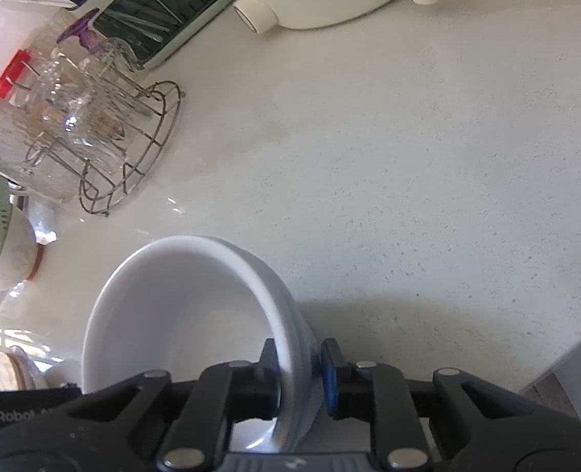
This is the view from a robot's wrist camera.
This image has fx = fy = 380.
Where along the depth axis is the spot at 572,137, counting from the camera? Give it in m.
0.154 m.

Does the spot at 174,46 lie farther from the camera than the spot at 452,26? (Y/N)
Y.

The spot at 563,62 vs the spot at 98,87, which is nearer the lens?
The spot at 563,62.

Which of these two is further from the camera: the spot at 248,113, the spot at 251,353?
The spot at 248,113.

